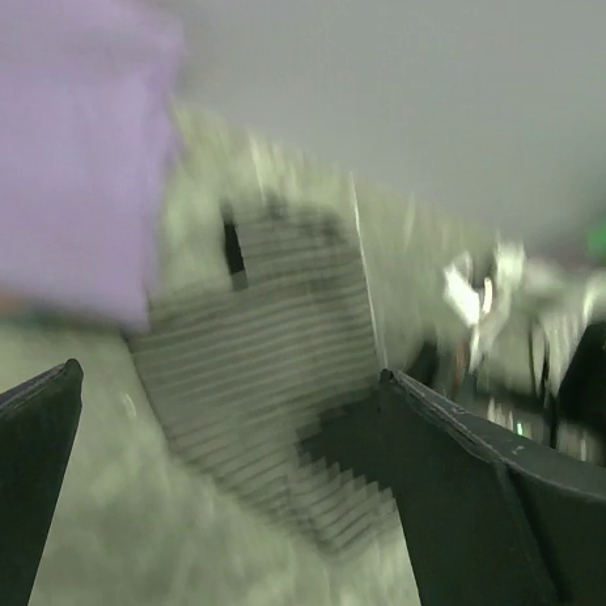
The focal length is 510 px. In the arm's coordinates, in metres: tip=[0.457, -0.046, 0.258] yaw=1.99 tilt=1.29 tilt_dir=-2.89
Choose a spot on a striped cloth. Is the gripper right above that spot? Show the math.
Striped cloth: pixel (241, 367)
Spot straight below the gripper: (68, 452)
Gap right in the image ≈ 0.127 m
Gap up in the image ≈ 0.077 m
Image right, in the arm's axes = (cos(yaw), sin(yaw)) = (cos(1.99), sin(1.99)) = (-0.407, 0.913)
Image up, in the arm's axes = (-sin(yaw), cos(yaw)) = (-0.913, -0.407)
Move = gap right · image right + gap up · image up = 0.127 · (-0.407, 0.913) + 0.077 · (-0.913, -0.407) = (-0.122, 0.085) m
Goal = tip + move = (0.457, -0.046) + (-0.122, 0.085) = (0.335, 0.039) m
Distance to move = √((-0.122)² + 0.085²) = 0.149 m
Lined up (within 0.02 m)? 0.149 ≥ 0.02, so no
